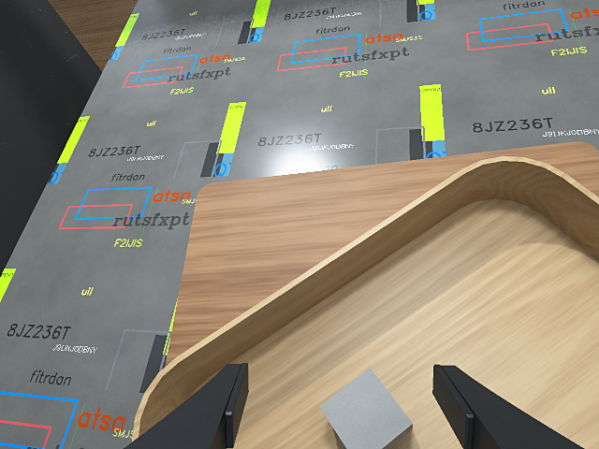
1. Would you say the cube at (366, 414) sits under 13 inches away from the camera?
yes
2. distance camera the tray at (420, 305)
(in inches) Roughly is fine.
Estimated at 10 inches.
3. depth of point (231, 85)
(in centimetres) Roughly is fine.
I'd estimate 40 centimetres.
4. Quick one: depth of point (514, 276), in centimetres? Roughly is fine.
25 centimetres.
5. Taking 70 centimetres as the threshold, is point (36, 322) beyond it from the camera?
no
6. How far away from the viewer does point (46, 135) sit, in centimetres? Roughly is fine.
Close to 60 centimetres.
